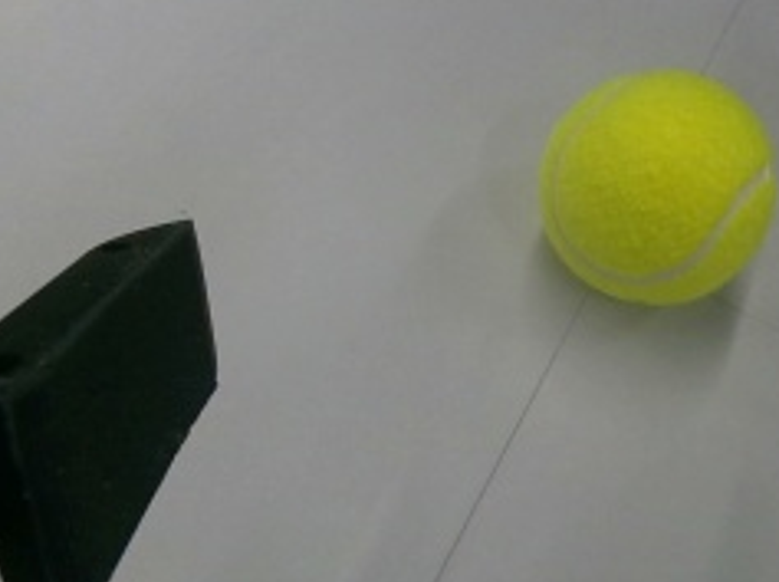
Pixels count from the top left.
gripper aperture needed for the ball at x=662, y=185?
2.5 in

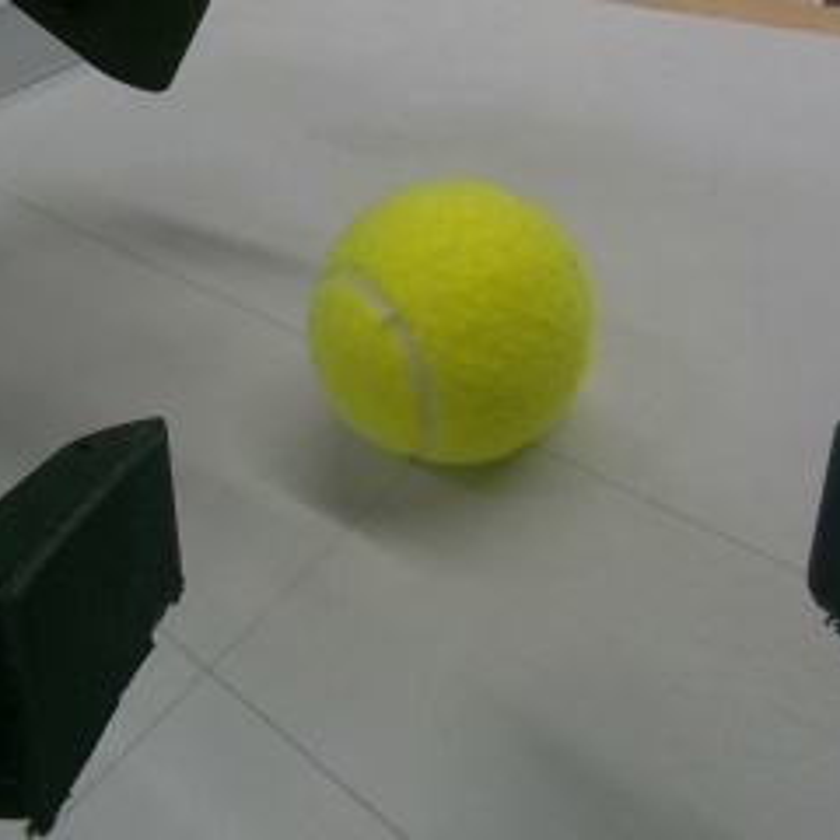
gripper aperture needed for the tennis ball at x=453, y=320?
2.5 in

